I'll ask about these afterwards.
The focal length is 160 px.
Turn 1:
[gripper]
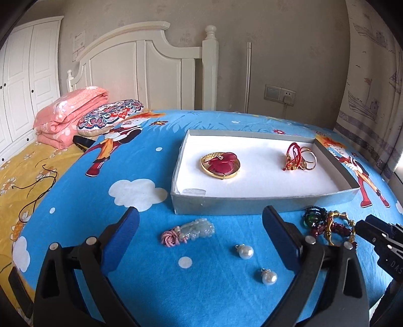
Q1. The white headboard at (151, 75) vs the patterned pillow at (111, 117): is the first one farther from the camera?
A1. yes

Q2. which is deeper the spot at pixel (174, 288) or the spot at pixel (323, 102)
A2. the spot at pixel (323, 102)

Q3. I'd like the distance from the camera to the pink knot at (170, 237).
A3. 13 centimetres

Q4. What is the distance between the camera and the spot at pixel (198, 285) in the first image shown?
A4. 11 centimetres

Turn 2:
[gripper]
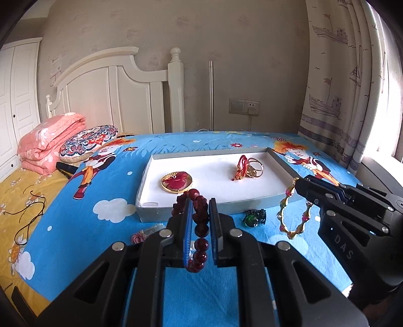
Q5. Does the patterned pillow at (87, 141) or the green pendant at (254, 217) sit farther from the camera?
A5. the patterned pillow

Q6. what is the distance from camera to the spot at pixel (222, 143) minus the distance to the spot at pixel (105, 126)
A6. -27 centimetres

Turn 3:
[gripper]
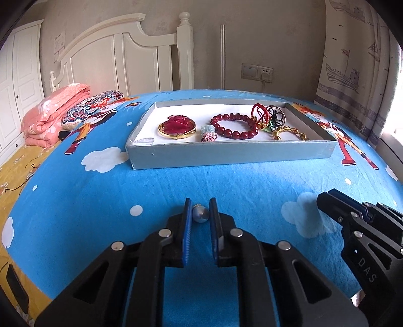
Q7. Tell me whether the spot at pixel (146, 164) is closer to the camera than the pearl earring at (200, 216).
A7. no

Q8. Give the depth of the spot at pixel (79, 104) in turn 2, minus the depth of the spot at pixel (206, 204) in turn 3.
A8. 77 centimetres

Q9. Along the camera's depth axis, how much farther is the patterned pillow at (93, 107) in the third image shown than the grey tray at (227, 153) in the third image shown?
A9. 37 centimetres

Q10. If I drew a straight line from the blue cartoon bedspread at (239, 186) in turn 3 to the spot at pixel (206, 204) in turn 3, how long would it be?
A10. 4 centimetres

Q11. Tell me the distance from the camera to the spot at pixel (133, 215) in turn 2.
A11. 23 centimetres

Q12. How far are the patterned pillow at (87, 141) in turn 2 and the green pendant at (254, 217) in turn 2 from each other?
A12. 76 centimetres

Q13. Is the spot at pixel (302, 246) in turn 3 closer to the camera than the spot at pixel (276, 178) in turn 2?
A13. yes

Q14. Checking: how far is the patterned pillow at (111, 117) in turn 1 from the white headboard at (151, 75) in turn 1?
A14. 42 centimetres

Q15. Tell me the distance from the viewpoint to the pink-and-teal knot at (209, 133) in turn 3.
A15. 20 centimetres

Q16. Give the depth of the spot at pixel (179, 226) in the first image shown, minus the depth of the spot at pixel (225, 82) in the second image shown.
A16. -63 centimetres

